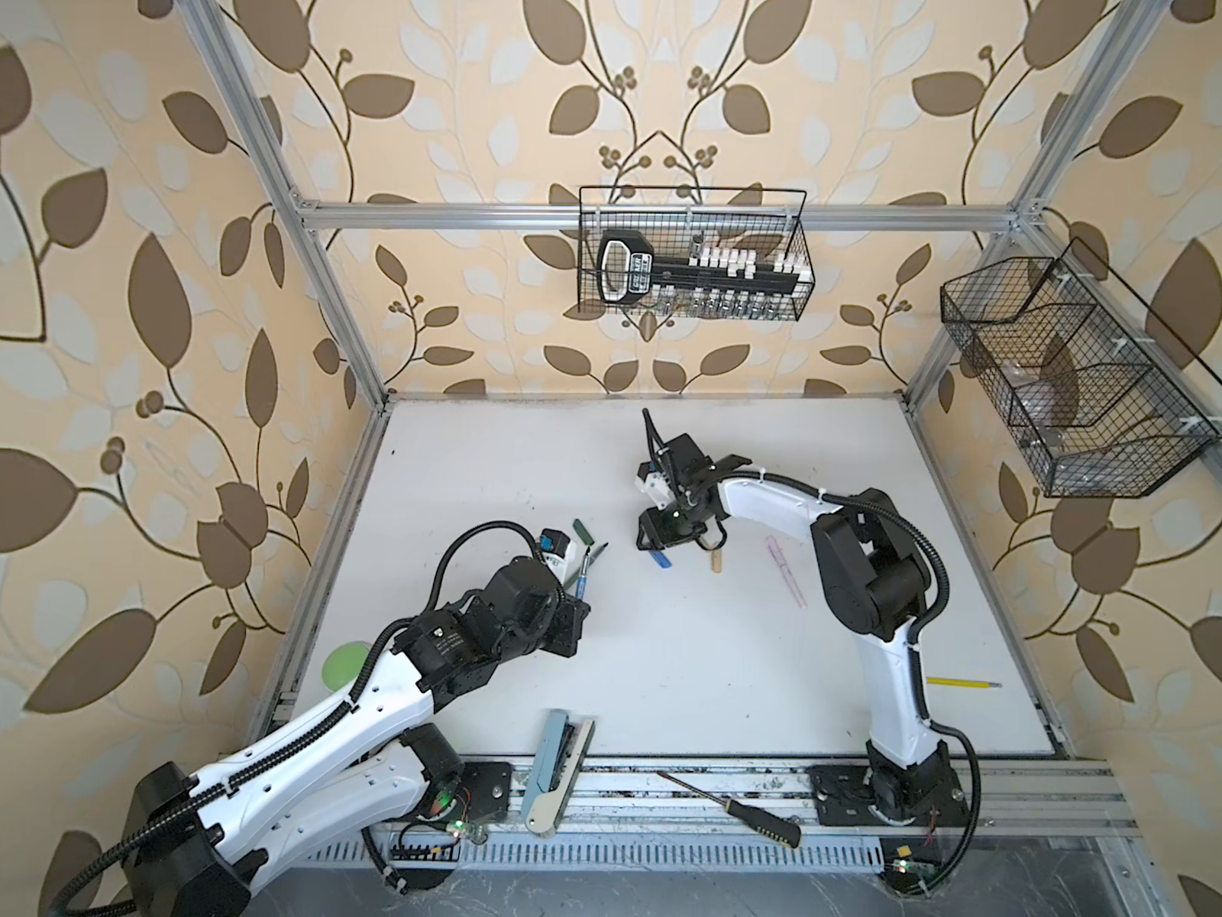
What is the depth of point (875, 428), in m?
1.185
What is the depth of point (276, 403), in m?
0.916
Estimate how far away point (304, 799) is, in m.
0.463
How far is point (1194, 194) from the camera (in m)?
0.666
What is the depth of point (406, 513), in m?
1.054
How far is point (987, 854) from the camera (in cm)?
70.6
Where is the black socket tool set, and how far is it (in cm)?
(628, 269), 84.8 cm
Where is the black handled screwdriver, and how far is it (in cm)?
(786, 833), 70.2 cm
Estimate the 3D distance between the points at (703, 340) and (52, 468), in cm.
97.5
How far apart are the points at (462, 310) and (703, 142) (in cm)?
52.6
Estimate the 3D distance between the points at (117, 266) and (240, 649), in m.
0.537
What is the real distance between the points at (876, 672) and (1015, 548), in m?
0.540
